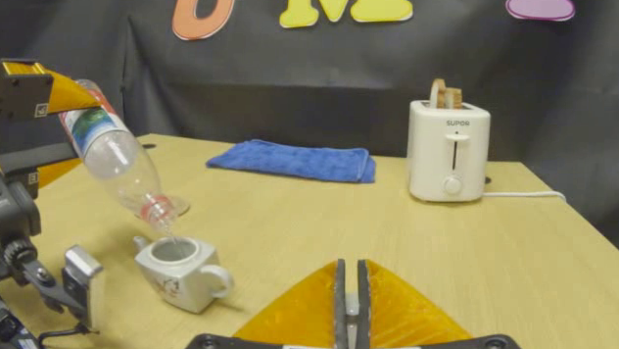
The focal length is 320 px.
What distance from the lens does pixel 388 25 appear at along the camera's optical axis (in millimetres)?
608

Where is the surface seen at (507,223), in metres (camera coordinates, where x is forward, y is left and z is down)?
(0.376, -0.276, 0.090)

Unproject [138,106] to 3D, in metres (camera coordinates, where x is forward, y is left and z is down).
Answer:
(1.092, 0.699, -0.273)

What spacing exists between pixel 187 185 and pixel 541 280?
57.7 centimetres

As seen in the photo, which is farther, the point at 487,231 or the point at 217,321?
the point at 487,231

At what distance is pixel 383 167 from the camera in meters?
0.68

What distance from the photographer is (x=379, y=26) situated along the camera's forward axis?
620 mm

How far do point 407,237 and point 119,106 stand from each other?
121.7 centimetres

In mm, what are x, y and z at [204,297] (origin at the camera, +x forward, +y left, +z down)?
(242, 94, 123)

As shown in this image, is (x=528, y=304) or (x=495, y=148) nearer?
(x=528, y=304)

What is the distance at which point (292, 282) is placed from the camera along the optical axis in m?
0.30

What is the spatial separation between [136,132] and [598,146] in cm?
150.1

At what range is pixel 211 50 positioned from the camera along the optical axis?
85.7cm

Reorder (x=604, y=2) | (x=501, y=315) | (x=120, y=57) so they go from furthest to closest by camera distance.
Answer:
(x=120, y=57), (x=604, y=2), (x=501, y=315)

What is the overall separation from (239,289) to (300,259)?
0.284 feet

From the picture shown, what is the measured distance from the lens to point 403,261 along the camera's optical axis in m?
0.33

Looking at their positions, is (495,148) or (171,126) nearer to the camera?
(495,148)

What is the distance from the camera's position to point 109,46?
969 millimetres

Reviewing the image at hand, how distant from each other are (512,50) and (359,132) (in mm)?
416

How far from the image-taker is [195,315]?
0.24m

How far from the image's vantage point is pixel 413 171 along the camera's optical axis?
1.601 ft

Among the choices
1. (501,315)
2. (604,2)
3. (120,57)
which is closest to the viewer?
(501,315)

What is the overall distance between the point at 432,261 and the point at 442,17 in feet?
1.81
